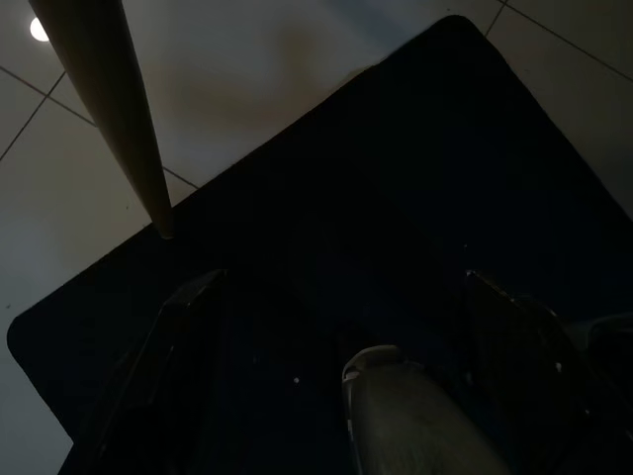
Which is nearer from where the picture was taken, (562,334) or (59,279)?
(562,334)

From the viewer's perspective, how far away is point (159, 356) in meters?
0.071

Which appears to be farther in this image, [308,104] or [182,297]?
[308,104]

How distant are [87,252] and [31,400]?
24.7 centimetres

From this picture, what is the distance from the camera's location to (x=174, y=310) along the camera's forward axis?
0.082m

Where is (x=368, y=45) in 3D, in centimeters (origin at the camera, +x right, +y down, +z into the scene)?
(10.1, -36.1, 77.5)

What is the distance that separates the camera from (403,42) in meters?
0.776

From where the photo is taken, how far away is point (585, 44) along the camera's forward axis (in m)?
0.816

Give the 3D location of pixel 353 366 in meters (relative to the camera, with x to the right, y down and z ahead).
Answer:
(0.038, 0.130, 0.402)

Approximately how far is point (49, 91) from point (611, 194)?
105.8cm

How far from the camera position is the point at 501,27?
79.6cm

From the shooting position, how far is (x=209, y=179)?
716mm

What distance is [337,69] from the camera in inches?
30.07

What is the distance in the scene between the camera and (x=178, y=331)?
0.077 m

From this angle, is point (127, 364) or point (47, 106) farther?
point (47, 106)

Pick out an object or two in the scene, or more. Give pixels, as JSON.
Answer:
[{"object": "dark mat", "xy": [396, 198]}]

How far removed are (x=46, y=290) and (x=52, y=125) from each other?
29.4cm

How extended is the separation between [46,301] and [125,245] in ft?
0.499
